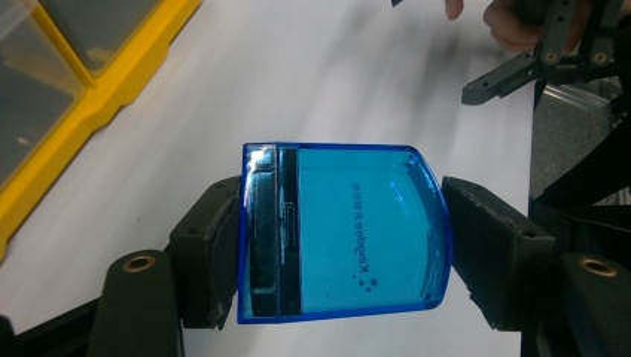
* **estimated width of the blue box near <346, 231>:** 5.3 centimetres
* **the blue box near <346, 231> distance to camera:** 8.1 centimetres
